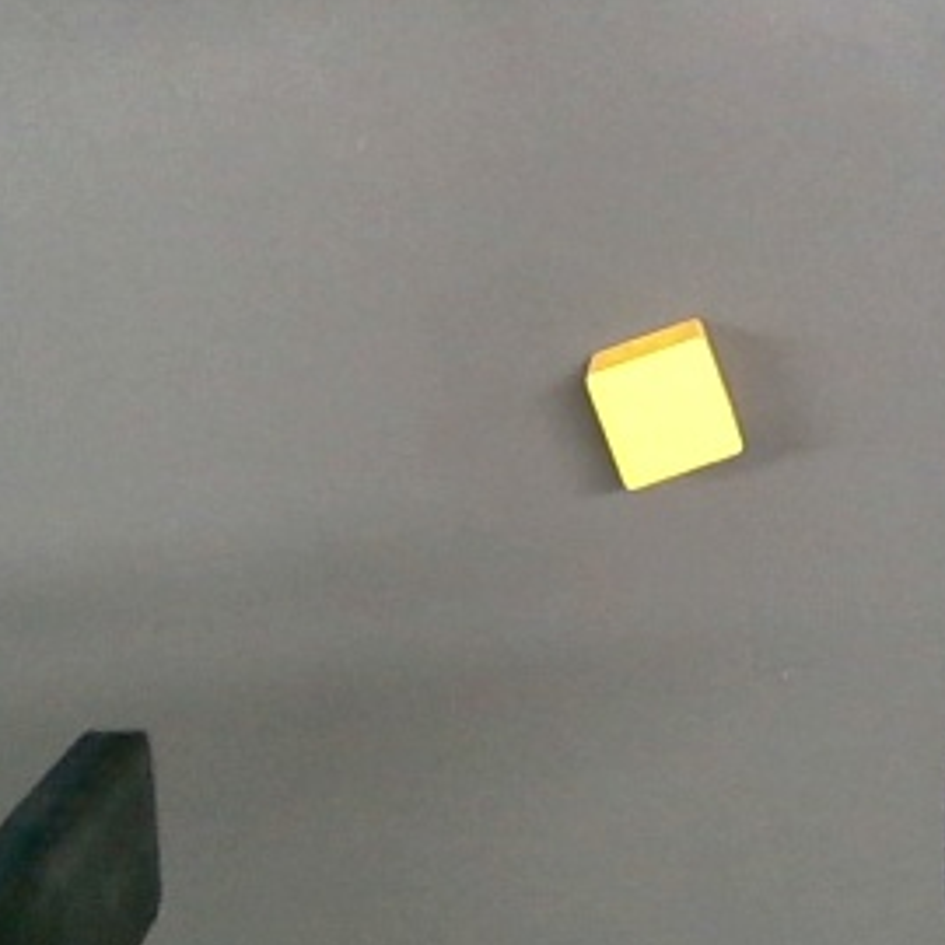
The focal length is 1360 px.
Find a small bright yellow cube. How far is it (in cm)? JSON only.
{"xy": [656, 383], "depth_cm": 54.1}
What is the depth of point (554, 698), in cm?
61.2
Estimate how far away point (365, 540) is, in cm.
60.4
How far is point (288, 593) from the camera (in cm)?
60.8
